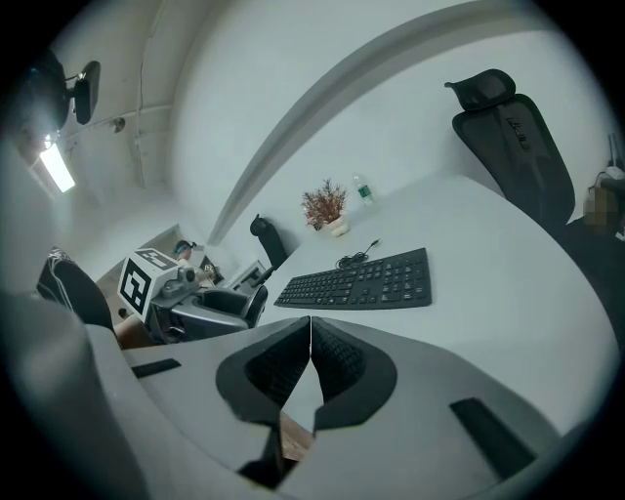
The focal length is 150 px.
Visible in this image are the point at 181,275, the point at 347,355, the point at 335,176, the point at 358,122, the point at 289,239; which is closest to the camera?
the point at 347,355

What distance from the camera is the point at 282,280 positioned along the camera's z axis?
661 mm

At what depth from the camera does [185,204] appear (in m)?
2.014

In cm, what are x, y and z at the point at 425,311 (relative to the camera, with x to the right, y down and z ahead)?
(16.7, 9.5, 17.6)

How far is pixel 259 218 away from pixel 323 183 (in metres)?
0.751

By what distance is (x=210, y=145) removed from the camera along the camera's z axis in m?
1.064

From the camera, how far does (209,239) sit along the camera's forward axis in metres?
2.221

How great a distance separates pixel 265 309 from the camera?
50.8cm

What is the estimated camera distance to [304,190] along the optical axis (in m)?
1.076

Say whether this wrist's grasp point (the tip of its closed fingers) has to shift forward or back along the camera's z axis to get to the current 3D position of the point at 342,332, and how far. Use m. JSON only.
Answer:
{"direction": "back", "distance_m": 0.033}

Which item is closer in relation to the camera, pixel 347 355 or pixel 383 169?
pixel 347 355

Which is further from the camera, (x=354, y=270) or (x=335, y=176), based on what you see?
(x=335, y=176)

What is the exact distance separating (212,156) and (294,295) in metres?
1.534

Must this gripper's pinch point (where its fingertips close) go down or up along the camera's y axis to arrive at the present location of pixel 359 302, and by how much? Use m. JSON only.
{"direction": "down", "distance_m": 0.051}

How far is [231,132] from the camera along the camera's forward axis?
0.901m

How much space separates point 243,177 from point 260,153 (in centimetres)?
29.6

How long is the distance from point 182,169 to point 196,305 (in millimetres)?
2430

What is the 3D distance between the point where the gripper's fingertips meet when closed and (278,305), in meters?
0.388

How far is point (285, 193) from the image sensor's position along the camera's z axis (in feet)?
3.851

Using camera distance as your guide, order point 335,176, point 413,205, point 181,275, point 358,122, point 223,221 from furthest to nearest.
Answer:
point 223,221, point 335,176, point 358,122, point 413,205, point 181,275

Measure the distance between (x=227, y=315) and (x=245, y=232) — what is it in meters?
1.825

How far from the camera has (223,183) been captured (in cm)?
126.5

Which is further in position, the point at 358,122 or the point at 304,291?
the point at 358,122

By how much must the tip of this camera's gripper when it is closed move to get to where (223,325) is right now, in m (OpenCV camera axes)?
(-0.088, 0.032, 0.027)

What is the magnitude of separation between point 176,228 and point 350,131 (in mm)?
3148

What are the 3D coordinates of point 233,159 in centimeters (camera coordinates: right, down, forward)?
(-65.1, -72.6, 104.6)

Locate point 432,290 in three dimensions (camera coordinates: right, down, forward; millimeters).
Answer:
(194, 71, 194)
